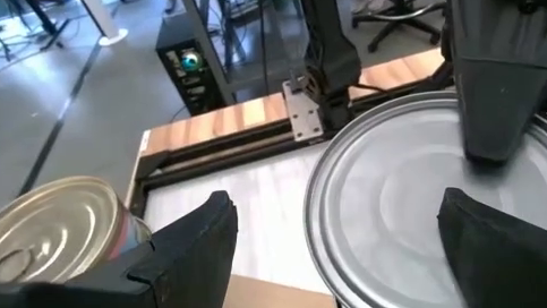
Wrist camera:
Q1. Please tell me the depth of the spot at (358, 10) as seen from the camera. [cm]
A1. 256.8 cm

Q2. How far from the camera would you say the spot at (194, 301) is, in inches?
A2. 3.0 in

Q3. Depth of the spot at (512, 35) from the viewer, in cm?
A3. 11.5 cm

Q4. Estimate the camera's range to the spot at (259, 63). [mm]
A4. 2043 mm

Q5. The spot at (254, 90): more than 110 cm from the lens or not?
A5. yes

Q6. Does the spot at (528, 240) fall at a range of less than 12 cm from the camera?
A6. yes

